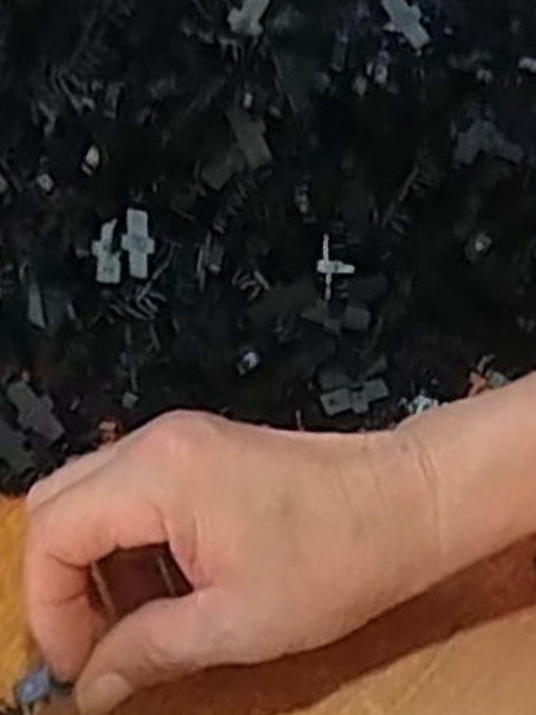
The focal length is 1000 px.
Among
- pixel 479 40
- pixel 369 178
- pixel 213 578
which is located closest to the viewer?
pixel 213 578

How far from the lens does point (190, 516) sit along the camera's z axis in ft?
0.929

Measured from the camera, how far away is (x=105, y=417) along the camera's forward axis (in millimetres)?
393

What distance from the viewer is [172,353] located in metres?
0.387

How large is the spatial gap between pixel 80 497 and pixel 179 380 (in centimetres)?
10.4

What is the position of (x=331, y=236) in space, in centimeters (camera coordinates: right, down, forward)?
(2.4, -4.5, 37.4)

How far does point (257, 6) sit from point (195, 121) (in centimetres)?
5.0

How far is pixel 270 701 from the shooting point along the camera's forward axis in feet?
1.107

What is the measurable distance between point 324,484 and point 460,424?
48 mm

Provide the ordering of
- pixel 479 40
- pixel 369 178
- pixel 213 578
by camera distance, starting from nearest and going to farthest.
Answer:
pixel 213 578
pixel 369 178
pixel 479 40

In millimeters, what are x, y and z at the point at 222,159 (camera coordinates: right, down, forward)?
(-17, -72, 363)

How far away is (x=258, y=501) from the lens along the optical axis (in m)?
0.283

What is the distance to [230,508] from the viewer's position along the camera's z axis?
283mm

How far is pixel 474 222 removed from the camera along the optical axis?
38.2cm

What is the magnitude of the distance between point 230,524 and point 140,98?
0.166 m

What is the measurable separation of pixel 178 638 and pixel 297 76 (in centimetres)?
19.8

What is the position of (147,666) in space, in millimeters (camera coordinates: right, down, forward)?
(-35, 90, 301)

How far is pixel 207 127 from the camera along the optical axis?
0.360 metres

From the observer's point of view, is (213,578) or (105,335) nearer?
(213,578)

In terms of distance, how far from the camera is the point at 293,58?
1.184ft

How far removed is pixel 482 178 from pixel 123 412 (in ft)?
0.547

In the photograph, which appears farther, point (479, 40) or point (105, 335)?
point (479, 40)
